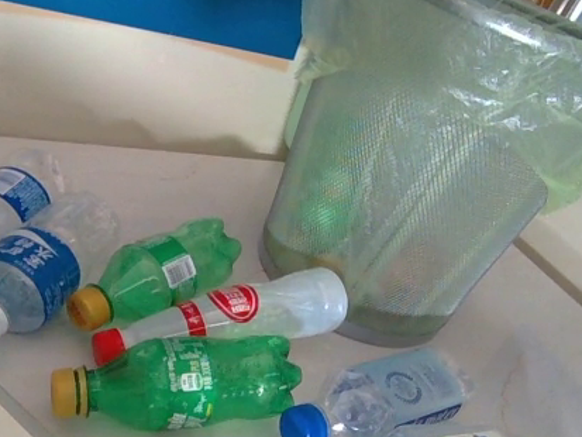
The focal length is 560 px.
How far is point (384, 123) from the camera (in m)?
0.401
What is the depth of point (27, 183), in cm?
44.5
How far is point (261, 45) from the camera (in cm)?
67.3
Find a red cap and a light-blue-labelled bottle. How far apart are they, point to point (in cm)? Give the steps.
Red cap: at (107, 344), depth ~ 37.9 cm
Light-blue-labelled bottle: at (23, 281), depth ~ 36.1 cm
Gap in the image plane ~ 6.7 cm
Depth gap = 37.9 - 36.1 = 1.8 cm
Distance = sqrt(gap in the image plane**2 + depth gap**2) = sqrt(6.7**2 + 1.8**2) = 6.9 cm
